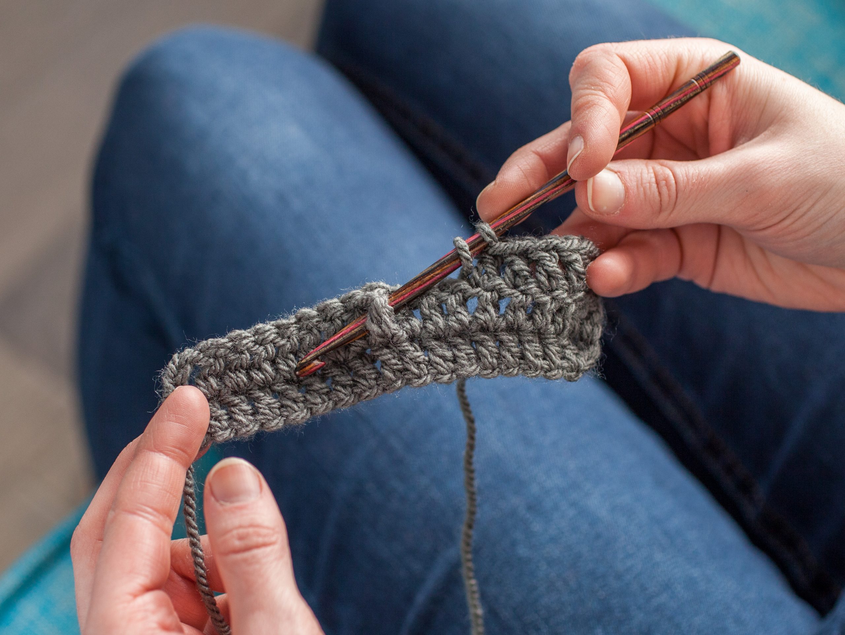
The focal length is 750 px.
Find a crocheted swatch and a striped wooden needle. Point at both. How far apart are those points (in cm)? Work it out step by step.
Crocheted swatch: pixel (408, 339), depth ≈ 20.3 cm
Striped wooden needle: pixel (522, 209), depth ≈ 20.6 cm
Offset in the image plane ≈ 4.7 cm
Depth offset = 20.6 - 20.3 = 0.3 cm
Straight-line distance = √(offset in the image plane² + depth offset²) = √(4.7² + 0.3²) = 4.7 cm
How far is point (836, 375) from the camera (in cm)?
26.3
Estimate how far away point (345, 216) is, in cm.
27.0
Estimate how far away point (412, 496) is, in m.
0.245
